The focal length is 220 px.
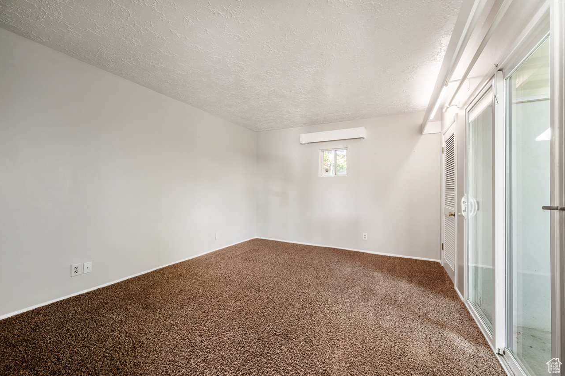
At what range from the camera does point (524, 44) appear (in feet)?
3.74

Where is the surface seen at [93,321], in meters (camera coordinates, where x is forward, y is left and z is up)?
(1.80, 1.57, -1.11)

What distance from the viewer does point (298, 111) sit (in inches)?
149

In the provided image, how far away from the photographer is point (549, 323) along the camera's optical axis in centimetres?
101

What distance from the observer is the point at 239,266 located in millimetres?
3176

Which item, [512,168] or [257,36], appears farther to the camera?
[257,36]

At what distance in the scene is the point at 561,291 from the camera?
845 millimetres

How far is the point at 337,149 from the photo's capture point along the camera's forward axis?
14.4 feet

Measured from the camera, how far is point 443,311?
2.00m

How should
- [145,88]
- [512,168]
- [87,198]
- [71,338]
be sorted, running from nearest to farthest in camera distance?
[512,168]
[71,338]
[87,198]
[145,88]

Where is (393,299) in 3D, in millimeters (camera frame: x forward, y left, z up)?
(2237, -1139, -1143)

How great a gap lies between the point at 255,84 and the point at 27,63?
214 cm

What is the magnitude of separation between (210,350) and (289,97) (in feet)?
9.99

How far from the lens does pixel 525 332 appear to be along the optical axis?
1247 millimetres

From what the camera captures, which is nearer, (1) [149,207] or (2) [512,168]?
(2) [512,168]

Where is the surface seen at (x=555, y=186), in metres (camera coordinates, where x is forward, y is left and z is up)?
(0.89, -1.11, 0.01)

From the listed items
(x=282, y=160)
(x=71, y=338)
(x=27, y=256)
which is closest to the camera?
(x=71, y=338)

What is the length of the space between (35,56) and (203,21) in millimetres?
1698

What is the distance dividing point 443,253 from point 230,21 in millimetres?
3987

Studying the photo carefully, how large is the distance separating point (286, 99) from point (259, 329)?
2.91m

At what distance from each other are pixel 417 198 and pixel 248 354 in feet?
11.4

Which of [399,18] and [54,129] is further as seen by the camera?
[54,129]

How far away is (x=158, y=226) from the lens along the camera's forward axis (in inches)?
121
